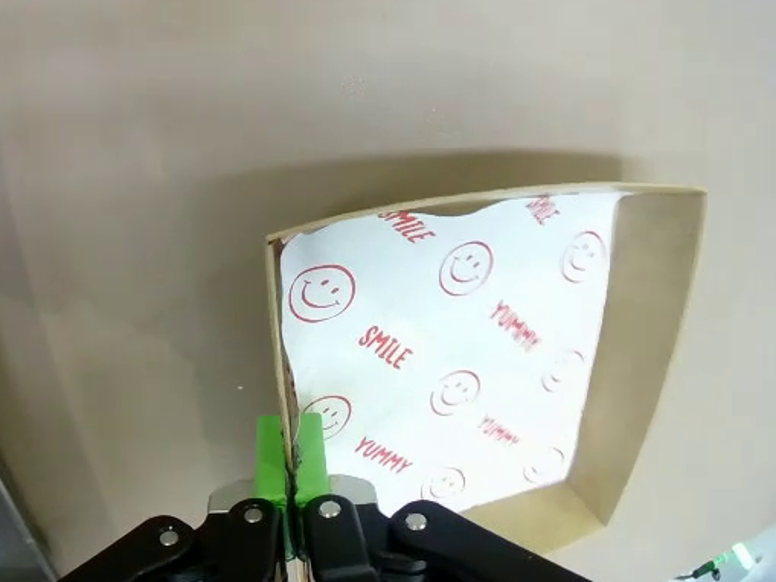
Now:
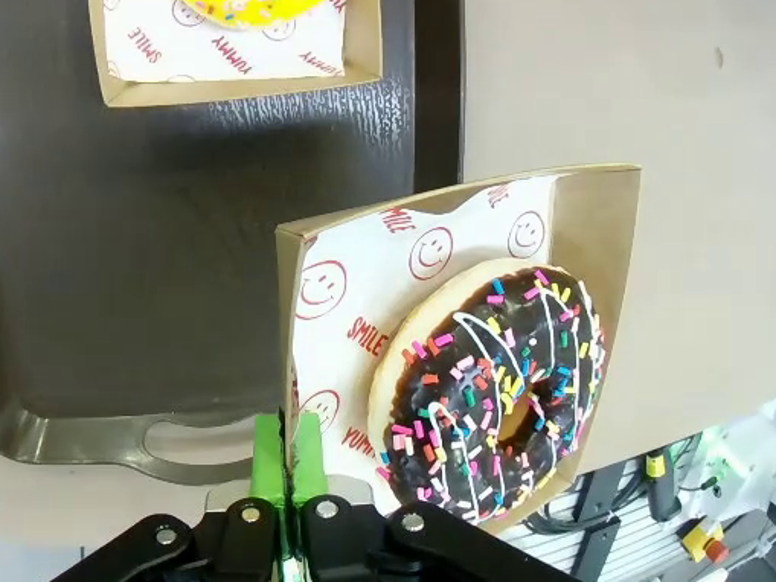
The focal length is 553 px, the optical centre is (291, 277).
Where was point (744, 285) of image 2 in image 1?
[755, 406]
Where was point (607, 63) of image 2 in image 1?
[377, 0]
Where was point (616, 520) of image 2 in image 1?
out of view
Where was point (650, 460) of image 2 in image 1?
hidden
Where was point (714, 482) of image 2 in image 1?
[711, 566]
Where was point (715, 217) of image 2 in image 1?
[705, 310]
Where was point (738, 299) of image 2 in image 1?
[741, 428]
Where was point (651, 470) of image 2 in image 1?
hidden
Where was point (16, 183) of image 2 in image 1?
out of view
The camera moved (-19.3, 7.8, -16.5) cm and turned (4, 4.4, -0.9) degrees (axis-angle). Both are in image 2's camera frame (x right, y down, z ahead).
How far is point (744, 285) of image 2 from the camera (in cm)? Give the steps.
In image 1: (755, 406)
Lens distortion: too large to triangulate
Depth ≈ 38.5 cm
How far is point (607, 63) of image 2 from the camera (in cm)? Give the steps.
In image 1: (377, 0)
Lens distortion: too large to triangulate
Depth ≈ 30.1 cm
